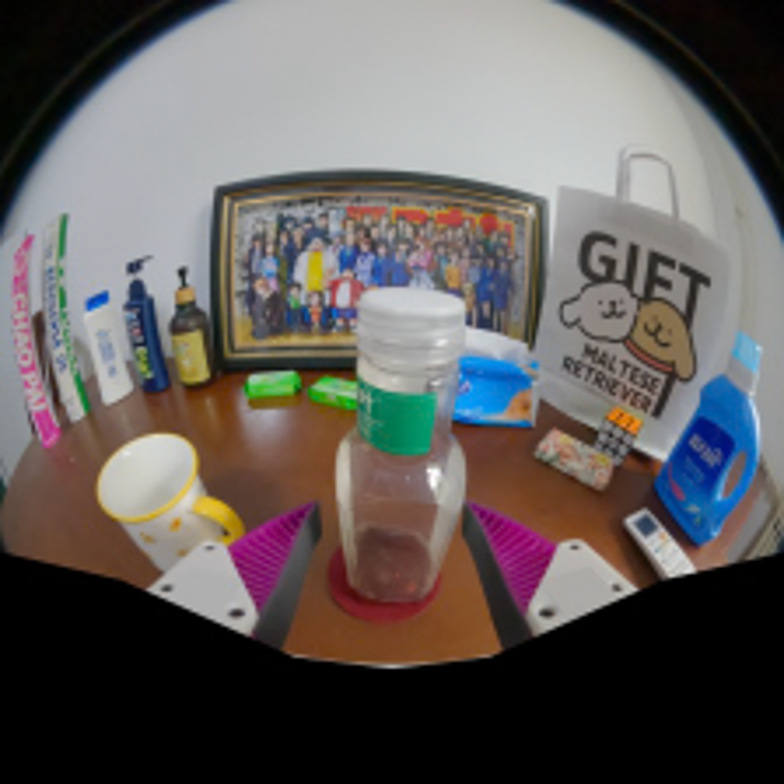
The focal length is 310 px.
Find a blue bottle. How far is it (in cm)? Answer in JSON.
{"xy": [141, 309], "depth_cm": 34.9}
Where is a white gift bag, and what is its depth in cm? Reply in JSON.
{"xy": [638, 306], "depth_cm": 29.5}
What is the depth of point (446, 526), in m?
0.137
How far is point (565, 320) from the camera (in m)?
0.394
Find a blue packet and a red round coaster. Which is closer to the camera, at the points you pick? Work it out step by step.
Blue packet: at (502, 393), depth: about 38.8 cm
Red round coaster: at (341, 593), depth: about 18.8 cm
Depths: 18.8 < 38.8
Closer: red round coaster
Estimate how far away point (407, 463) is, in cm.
12.6
